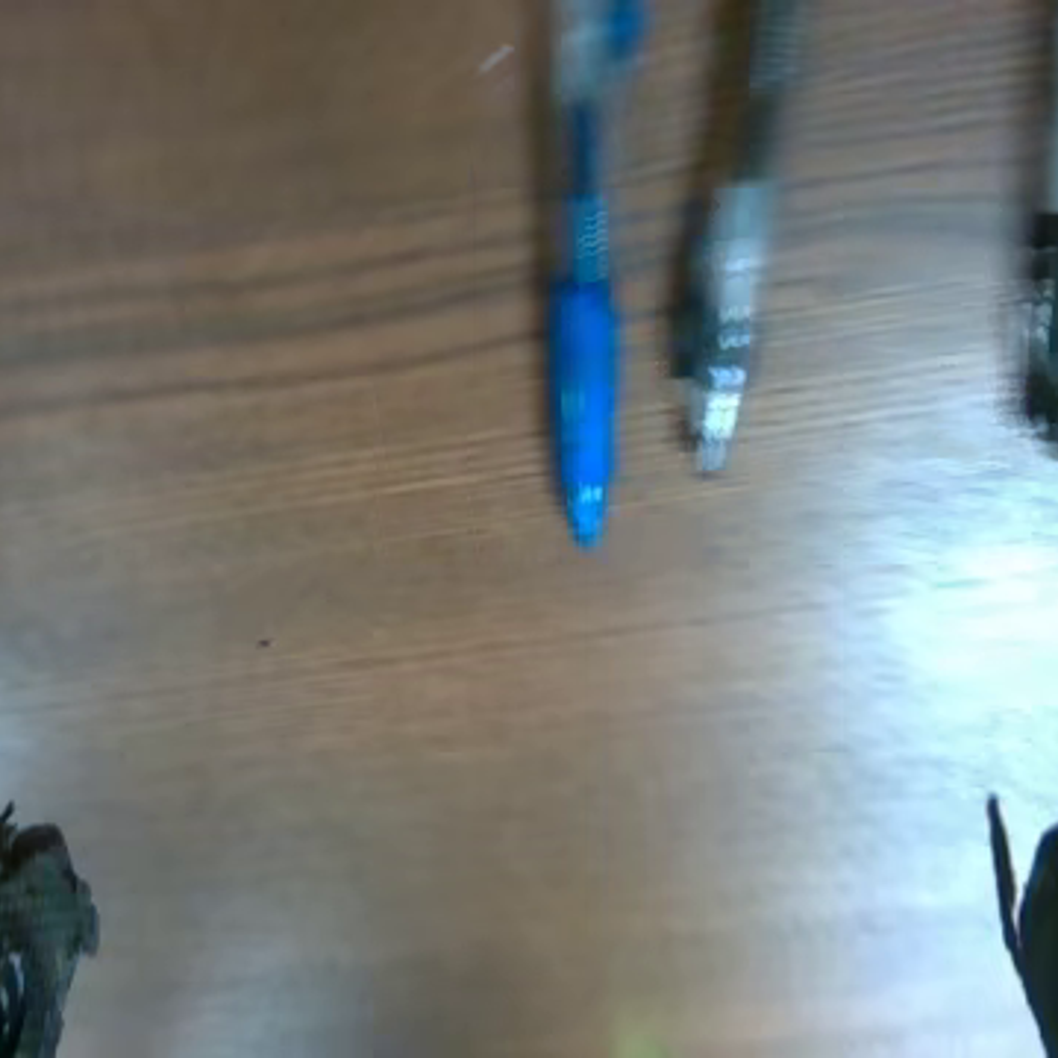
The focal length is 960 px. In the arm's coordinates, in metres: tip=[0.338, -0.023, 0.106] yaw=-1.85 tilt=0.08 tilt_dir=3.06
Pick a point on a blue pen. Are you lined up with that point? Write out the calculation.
Blue pen: at (577, 398)
Where the gripper would land: (546, 420)
Error right in the image: about 0.005 m
Error up in the image: about 0.007 m
Image right, in the arm's axes = (cos(yaw), sin(yaw)) = (cos(-1.85), sin(-1.85)) = (-0.276, -0.961)
Image up, in the arm's axes = (-sin(yaw), cos(yaw)) = (0.961, -0.276)
Move = error right * image right + error up * image up = 0.005 * (-0.276, -0.961) + 0.007 * (0.961, -0.276) = (0.005, -0.007) m
Target = tip + move = (0.338, -0.023) + (0.005, -0.007) = (0.343, -0.030) m
Distance to move = sqrt(0.005^2 + (-0.007)^2) = 0.009 m
Lined up (within 0.02 m)? 0.009 < 0.02, so yes
